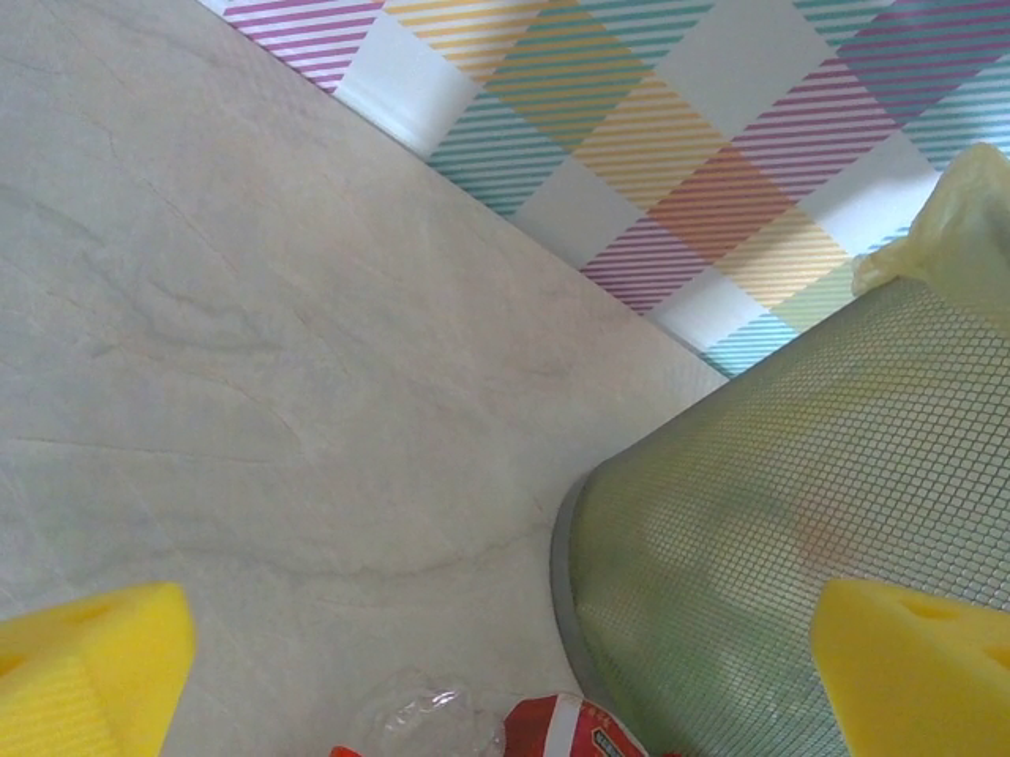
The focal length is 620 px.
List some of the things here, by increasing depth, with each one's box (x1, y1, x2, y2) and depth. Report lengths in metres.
yellow plastic bag: [854, 144, 1010, 337], 0.262 m
mesh trash bin: [552, 279, 1010, 757], 0.322 m

